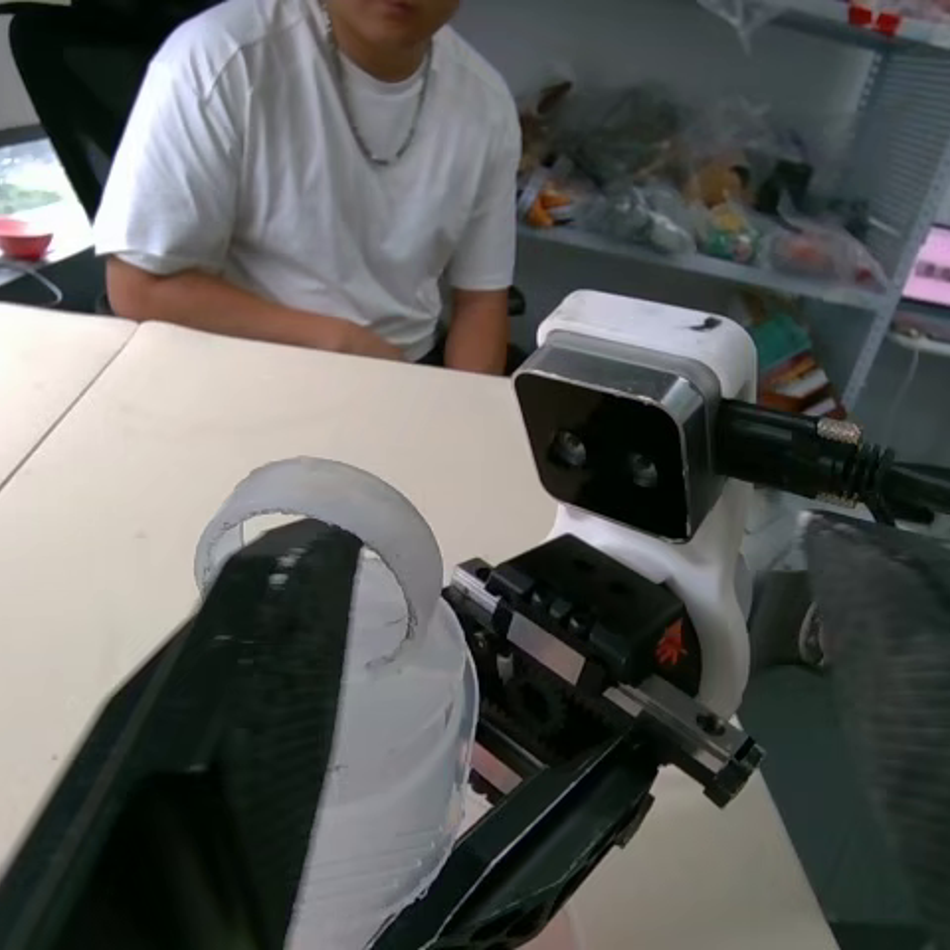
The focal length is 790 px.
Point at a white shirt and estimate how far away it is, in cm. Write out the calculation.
Location: (319, 159)
Endpoints: (141, 97), (513, 220)
Span in the image = sqrt((513 - 141)^2 + (220 - 97)^2) = 392 px
True span: about 47.3 cm
Depth = focal length * true span / span in the image = 790 * 47.3 / 392 = 95.3 cm
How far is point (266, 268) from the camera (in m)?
0.927
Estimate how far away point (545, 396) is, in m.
0.168
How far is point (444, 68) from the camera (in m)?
0.953
